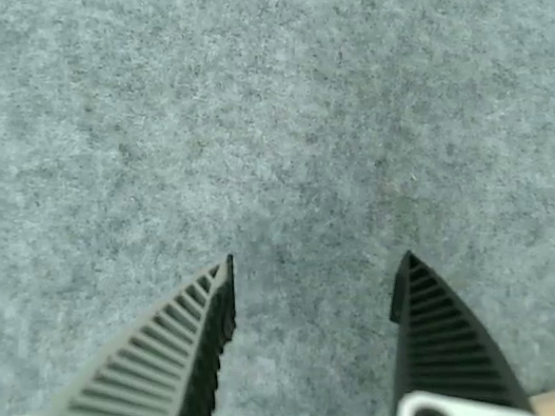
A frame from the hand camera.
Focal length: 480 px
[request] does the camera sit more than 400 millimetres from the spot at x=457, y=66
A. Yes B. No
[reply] B. No
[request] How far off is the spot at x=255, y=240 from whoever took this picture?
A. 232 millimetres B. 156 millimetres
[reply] B. 156 millimetres
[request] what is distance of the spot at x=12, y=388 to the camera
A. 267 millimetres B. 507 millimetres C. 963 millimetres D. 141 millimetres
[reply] D. 141 millimetres
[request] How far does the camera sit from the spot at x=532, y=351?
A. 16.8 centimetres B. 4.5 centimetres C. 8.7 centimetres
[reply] A. 16.8 centimetres
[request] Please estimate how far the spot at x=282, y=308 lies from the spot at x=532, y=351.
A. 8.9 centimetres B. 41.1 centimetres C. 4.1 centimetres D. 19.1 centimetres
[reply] A. 8.9 centimetres
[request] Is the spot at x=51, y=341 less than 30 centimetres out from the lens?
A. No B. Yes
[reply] B. Yes
